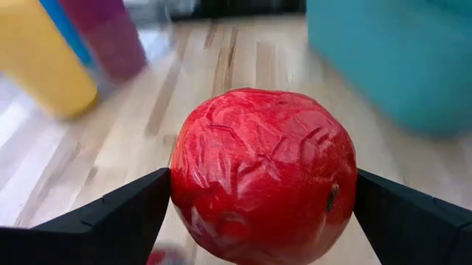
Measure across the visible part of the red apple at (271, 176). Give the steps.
Actual size ≈ 7.1 cm
Endpoints: (171, 176), (356, 176)
Size in the image = 356 − 171 = 185 px
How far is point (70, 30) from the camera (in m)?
0.318
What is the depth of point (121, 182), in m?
0.240
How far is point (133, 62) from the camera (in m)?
0.347
